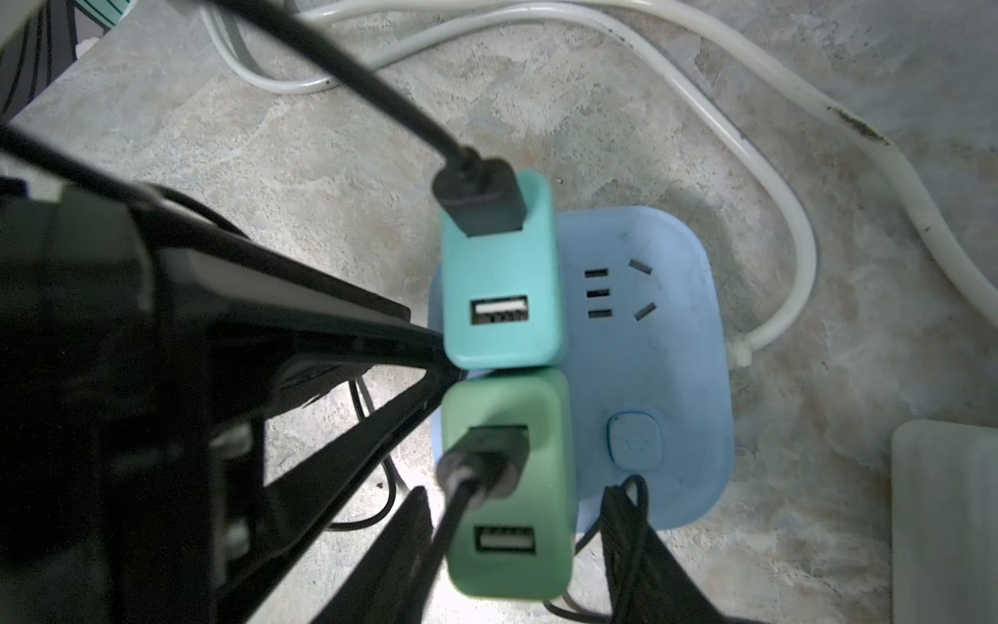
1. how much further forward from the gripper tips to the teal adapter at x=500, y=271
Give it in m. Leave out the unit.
0.006
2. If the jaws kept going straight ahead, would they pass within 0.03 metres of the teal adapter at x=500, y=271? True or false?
False
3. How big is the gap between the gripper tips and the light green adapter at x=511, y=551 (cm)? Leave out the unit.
2.7
